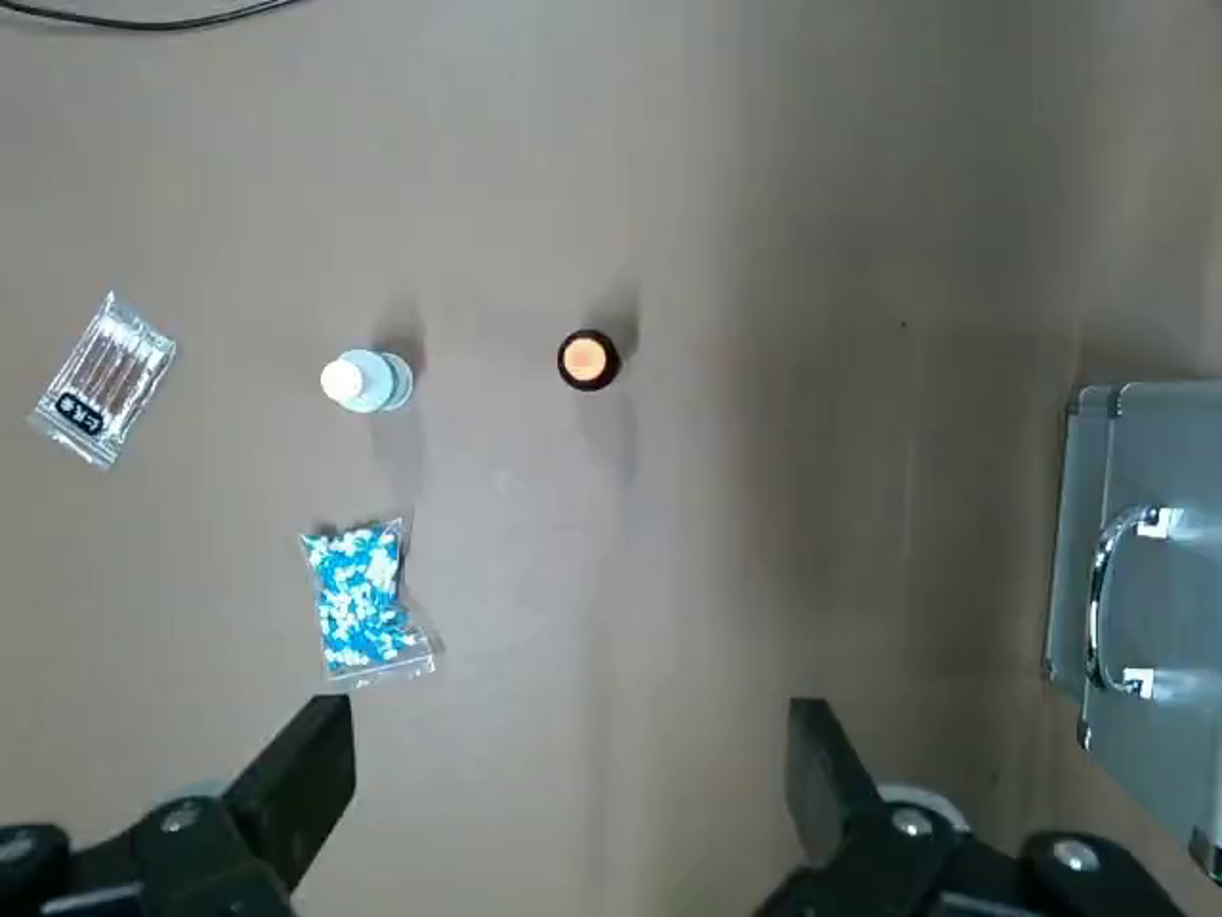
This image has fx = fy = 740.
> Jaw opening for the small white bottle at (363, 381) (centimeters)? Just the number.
4
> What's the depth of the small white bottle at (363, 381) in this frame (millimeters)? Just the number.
523
